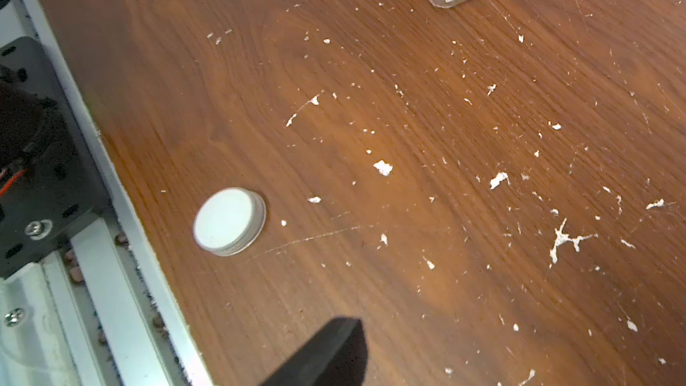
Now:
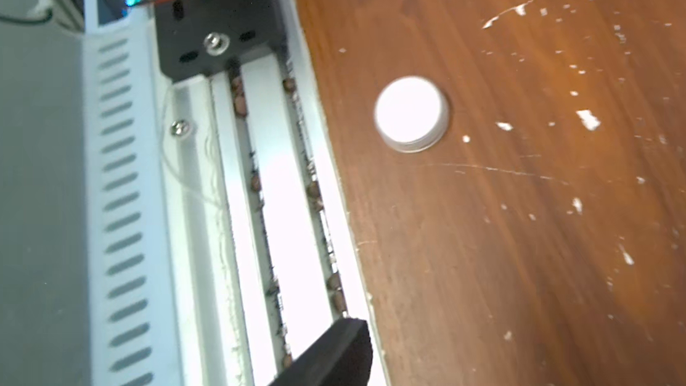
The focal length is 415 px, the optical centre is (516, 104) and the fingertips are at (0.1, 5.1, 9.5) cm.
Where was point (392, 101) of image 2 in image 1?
[208, 217]
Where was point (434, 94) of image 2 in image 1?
[246, 196]
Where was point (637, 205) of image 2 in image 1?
[432, 219]
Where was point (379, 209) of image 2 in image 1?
[216, 311]
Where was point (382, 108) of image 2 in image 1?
[199, 225]
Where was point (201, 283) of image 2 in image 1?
out of view
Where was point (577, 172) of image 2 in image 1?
[380, 213]
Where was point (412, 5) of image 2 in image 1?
[221, 130]
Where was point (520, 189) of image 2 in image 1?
[335, 245]
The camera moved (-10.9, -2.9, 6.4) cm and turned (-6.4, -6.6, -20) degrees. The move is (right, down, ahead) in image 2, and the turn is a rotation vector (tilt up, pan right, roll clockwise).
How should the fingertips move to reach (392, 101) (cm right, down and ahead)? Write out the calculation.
Same point in image 1: (208, 217)
Lens distortion: small
Corrected for the turn = (208, 217) rotated by (6.4, 6.6, 20) degrees = (268, 69)
Parallax in x = 268 - 392 = -124 px
Pixels from centre = 268 - 516 = -248 px
Depth = (focal length × move right - pixels from centre × move ahead) / parallax = (415 × (-10.9) - (-248) × 6.4) / (-124) = (-4523.5 - (-1587.2)) / (-124) = -2936.3 / (-124) = 23.7 cm
Right of the camera = (x - centre x) × depth / focal length = (392 - 516) × 23.7 / 415 = -7.1 cm
Down from the camera = (y - centre y) × depth / focal length = (101 - 104) × 23.7 / 415 = -0.2 cm
From the fingertips = (right, down, depth) - fingertips = (-7.1, -0.2, 23.7) - (0.1, 5.1, 9.5) = (-7.2, -5.3, 14.2) cm
Is that point where the fingertips would close? no
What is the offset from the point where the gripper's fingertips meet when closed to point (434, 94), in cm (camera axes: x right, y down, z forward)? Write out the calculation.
Same point in image 1: (246, 196)
Lens distortion: small
Corrected for the turn = (246, 196) rotated by (6.4, 6.6, 20) degrees = (304, 62)
Parallax in x = 304 - 434 = -130 px
Pixels from centre = 304 - 516 = -212 px
Depth = (focal length × move right - pixels from centre × move ahead) / parallax = (415 × (-10.9) - (-212) × 6.4) / (-130) = (-4523.5 - (-1356.8)) / (-130) = -3166.7 / (-130) = 24.4 cm
Right of the camera = (x - centre x) × depth / focal length = (434 - 516) × 24.4 / 415 = -4.8 cm
Down from the camera = (y - centre y) × depth / focal length = (94 - 104) × 24.4 / 415 = -0.6 cm
From the fingertips = (right, down, depth) - fingertips = (-4.8, -0.6, 24.4) - (0.1, 5.1, 9.5) = (-4.9, -5.7, 14.9) cm
Is that point where the fingertips would close? no
